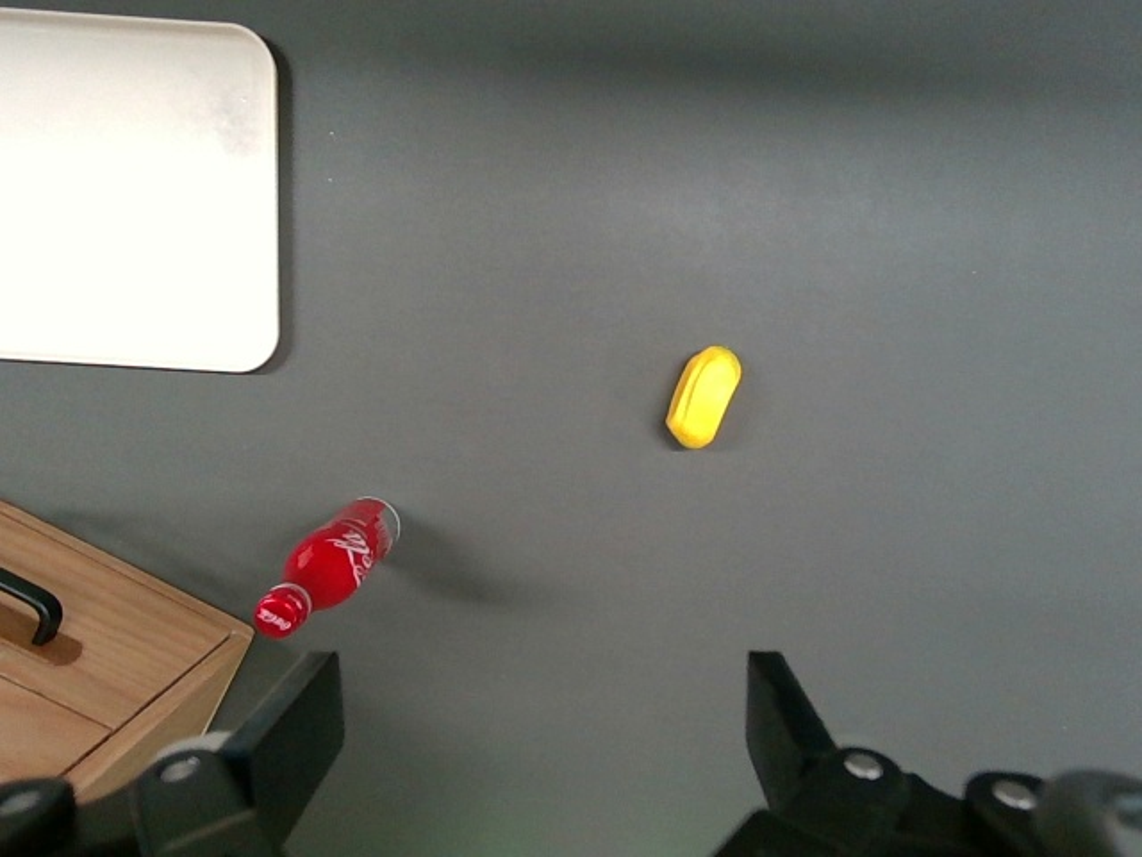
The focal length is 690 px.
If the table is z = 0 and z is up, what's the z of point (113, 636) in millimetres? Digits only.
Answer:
91
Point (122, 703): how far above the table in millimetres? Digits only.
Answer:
138
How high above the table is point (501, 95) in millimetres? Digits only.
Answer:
0
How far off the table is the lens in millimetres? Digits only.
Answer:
579
